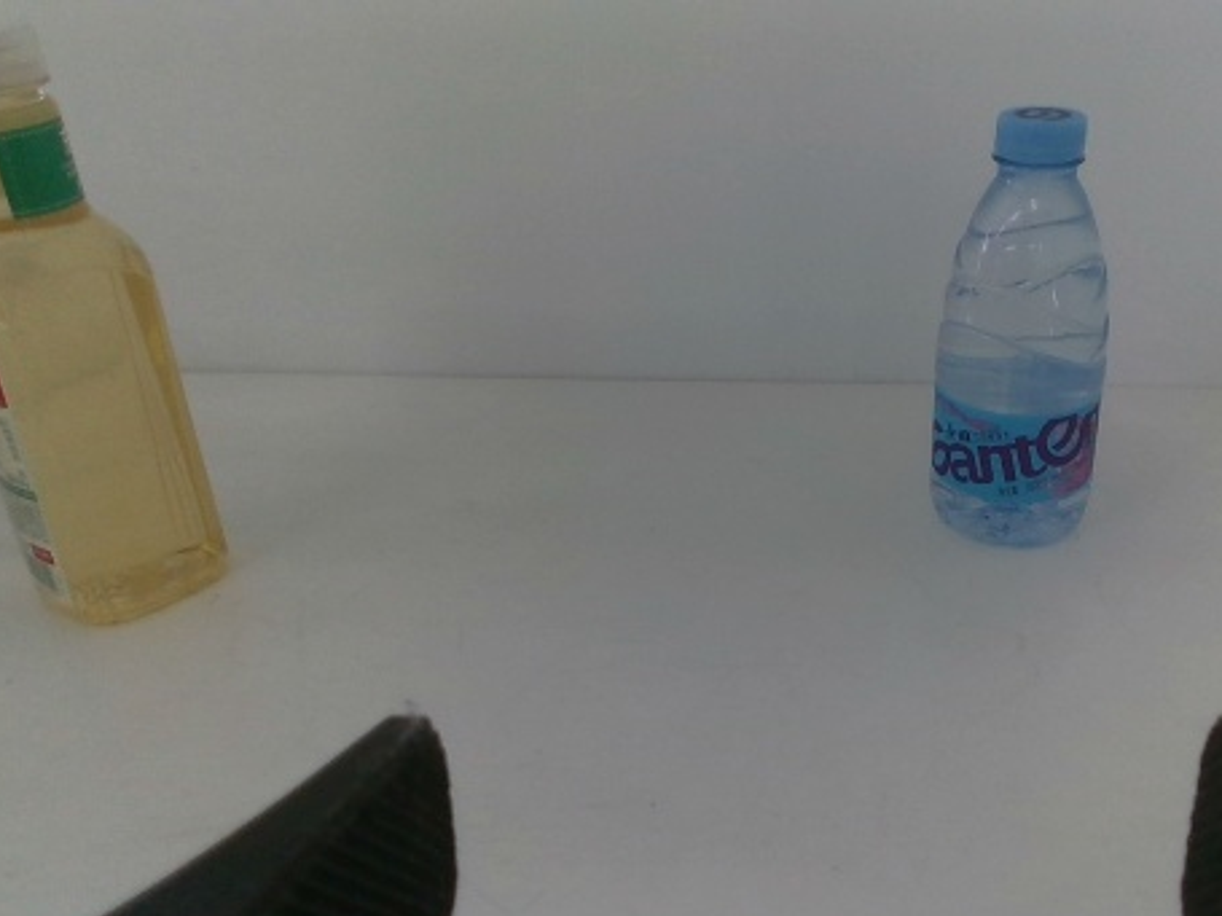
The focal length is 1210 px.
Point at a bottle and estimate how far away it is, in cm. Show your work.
Position in the image: (1021, 334)
Opposite edges: (1007, 544), (1039, 108)
Size in pixels = sqrt((1039 - 1007)^2 + (544 - 108)^2) = 437 px
Real size: about 16.4 cm
Depth = focal length * real size / size in pixels = 1210 * 16.4 / 437 = 45.4 cm
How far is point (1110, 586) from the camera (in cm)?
46.2
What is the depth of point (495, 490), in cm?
54.3
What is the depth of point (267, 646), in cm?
43.9
